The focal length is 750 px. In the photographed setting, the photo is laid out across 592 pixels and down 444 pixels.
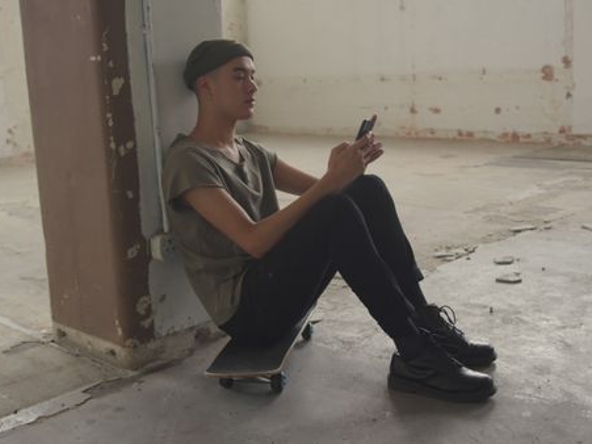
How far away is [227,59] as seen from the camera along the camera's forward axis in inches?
82.5

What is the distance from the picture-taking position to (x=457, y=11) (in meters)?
7.94

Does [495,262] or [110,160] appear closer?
[110,160]

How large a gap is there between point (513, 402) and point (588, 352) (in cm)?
45

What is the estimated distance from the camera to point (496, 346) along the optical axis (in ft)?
7.64

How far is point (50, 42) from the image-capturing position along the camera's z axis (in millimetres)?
2265

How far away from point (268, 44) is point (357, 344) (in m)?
8.26

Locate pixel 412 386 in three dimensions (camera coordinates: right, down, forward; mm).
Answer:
(308, 435, 1987)

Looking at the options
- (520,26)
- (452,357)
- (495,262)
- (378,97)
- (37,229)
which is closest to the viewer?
(452,357)

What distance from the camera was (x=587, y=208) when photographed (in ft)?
14.2

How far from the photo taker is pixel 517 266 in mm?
3229

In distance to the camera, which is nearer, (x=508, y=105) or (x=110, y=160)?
(x=110, y=160)

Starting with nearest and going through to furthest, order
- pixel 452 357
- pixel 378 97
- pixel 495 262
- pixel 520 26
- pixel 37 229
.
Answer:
pixel 452 357
pixel 495 262
pixel 37 229
pixel 520 26
pixel 378 97

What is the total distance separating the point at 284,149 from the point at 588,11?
3330 millimetres

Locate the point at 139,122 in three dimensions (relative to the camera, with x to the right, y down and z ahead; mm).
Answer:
(-457, -290, 2186)

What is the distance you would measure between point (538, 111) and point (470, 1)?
1.36m

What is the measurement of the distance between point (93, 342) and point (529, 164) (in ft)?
15.2

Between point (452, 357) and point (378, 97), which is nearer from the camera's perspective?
point (452, 357)

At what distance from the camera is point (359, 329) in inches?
99.9

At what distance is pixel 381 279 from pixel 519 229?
2232mm

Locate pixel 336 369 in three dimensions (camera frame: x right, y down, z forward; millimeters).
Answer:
(119, 432, 2196)

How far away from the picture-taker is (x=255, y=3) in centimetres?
1018

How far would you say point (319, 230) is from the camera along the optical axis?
1884mm
